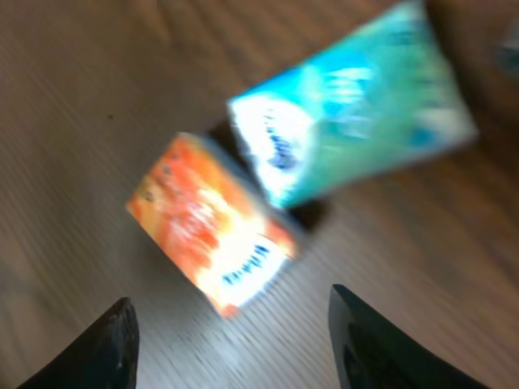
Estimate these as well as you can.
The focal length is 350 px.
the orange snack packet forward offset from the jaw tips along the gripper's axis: 58 mm
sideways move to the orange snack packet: 2 mm to the left
